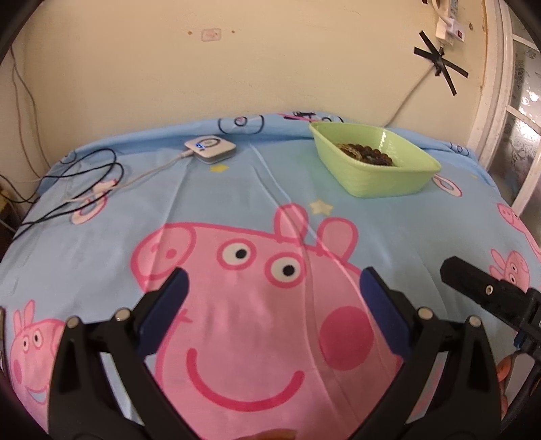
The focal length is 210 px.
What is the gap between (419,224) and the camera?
0.211 metres

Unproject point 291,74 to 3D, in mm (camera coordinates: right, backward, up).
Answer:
(34, -320, 257)

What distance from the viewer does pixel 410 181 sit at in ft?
0.752

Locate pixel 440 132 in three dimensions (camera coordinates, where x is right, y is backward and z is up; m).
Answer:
(0.461, -0.402, 0.227)

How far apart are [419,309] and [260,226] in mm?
160

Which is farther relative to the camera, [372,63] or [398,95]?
[398,95]

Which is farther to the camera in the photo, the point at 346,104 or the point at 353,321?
the point at 346,104

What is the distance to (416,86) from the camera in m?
0.326

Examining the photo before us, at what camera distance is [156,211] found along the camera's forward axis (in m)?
0.216

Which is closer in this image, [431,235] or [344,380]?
[344,380]

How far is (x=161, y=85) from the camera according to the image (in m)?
0.294

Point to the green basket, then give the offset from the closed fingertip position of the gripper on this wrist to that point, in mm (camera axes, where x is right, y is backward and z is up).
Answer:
[382,183], offset (131, -92, 73)

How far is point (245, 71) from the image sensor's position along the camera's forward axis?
30.8cm

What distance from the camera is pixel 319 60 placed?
300mm

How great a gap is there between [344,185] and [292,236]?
0.364 feet

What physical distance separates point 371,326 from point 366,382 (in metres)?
0.045

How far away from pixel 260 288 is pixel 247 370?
2.58 inches

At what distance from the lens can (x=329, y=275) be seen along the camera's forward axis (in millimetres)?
164

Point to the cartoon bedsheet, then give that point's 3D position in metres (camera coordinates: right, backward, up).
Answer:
[101,237], at (-0.198, -0.180, -0.025)
